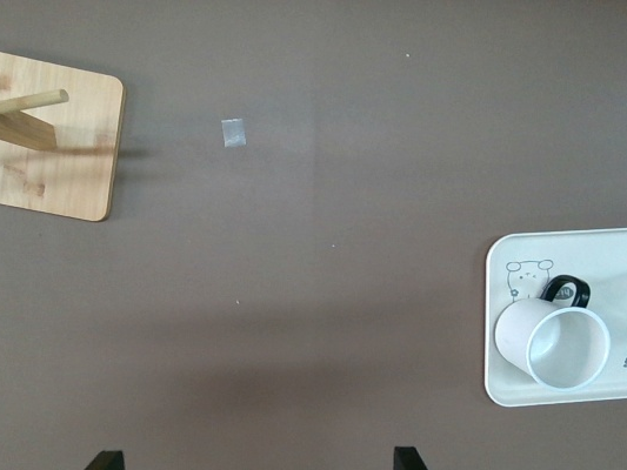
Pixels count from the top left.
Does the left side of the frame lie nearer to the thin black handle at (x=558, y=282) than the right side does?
no

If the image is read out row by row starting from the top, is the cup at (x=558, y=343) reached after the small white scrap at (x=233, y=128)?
yes

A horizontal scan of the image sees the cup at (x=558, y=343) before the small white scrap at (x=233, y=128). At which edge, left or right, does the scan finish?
left

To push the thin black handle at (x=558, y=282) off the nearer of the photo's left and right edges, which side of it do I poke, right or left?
left

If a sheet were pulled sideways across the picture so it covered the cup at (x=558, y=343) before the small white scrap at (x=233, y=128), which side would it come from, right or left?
right

